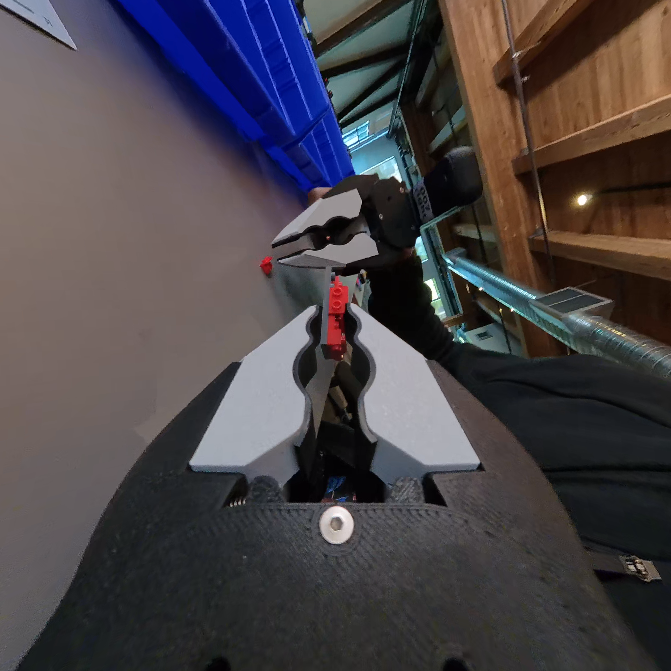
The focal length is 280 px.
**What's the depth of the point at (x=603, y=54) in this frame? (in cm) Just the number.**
264.3

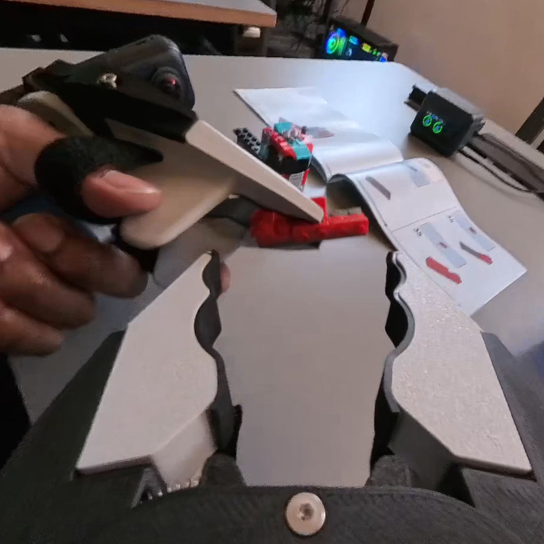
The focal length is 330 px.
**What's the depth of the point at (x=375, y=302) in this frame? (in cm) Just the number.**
24.8

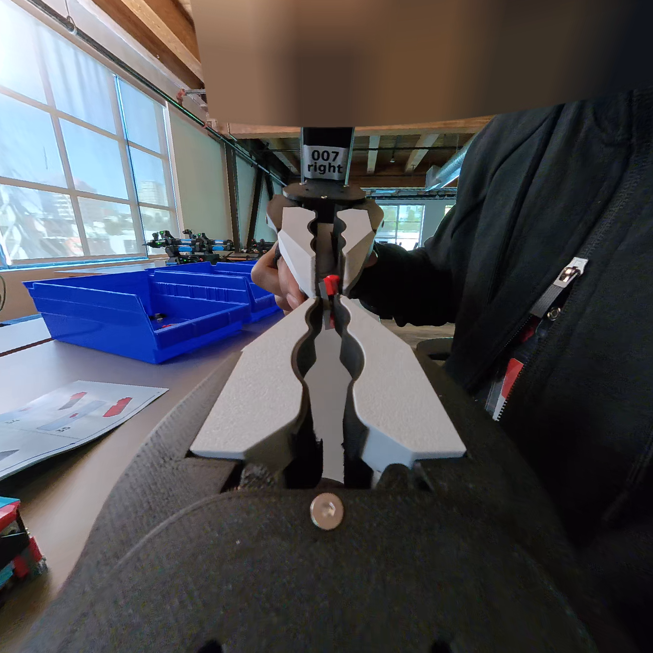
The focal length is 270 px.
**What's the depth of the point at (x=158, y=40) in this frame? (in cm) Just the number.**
336.8

